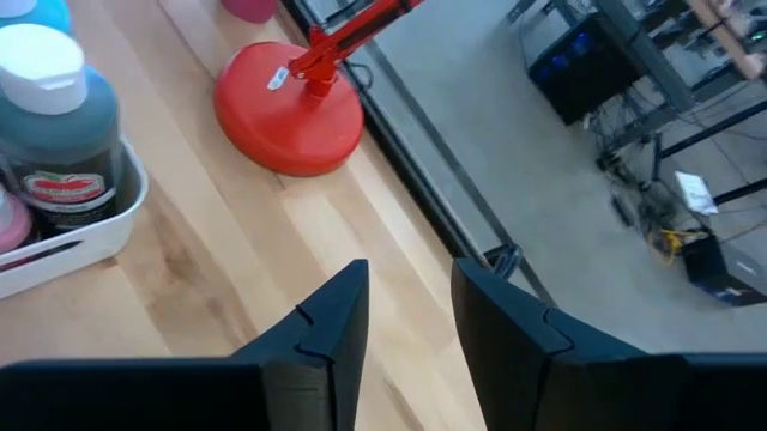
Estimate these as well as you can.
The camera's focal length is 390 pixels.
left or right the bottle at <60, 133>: Left
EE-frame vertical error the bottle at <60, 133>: 1.2 inches up
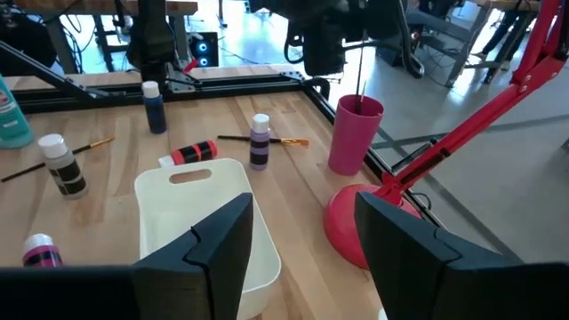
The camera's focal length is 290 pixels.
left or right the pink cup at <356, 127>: Right
